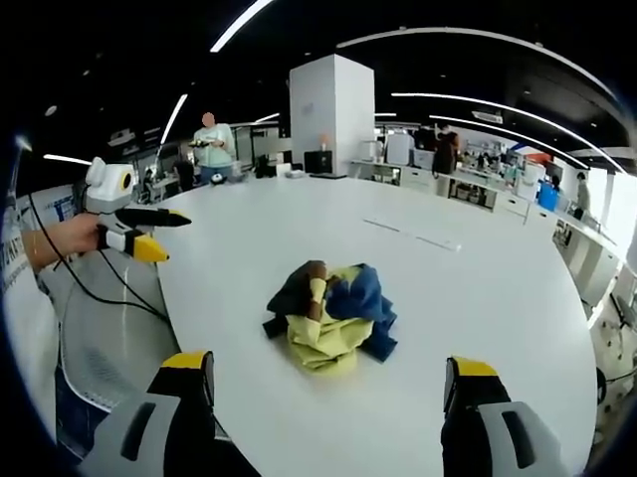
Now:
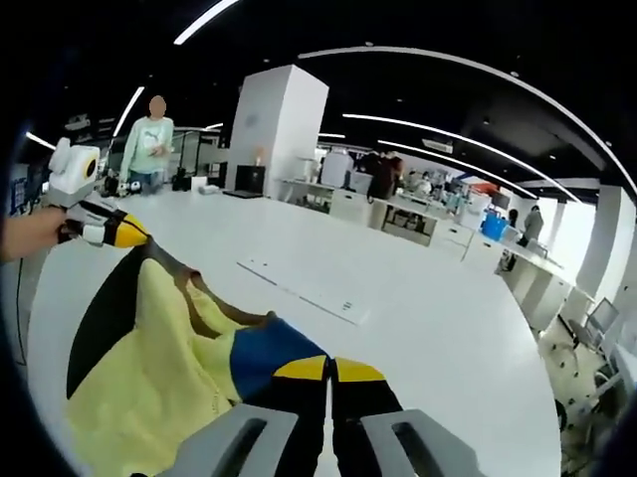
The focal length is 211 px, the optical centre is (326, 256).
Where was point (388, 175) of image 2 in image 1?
[448, 151]
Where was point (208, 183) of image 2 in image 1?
[293, 168]
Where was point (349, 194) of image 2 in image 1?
[416, 171]
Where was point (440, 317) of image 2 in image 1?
[503, 252]
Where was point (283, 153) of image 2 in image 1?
[345, 137]
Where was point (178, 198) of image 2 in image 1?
[266, 183]
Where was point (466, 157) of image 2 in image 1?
[516, 127]
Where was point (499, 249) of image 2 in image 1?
[553, 219]
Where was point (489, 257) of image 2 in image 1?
[544, 227]
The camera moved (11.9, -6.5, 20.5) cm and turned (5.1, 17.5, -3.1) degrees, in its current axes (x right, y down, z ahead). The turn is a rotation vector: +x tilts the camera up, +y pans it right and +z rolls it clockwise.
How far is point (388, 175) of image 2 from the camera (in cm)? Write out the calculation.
Match in image 1: (448, 151)
Lens distortion: too large to triangulate
Depth ≈ 210.1 cm
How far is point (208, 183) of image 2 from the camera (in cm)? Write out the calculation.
Match in image 1: (293, 168)
Lens distortion: too large to triangulate
Depth ≈ 118.8 cm
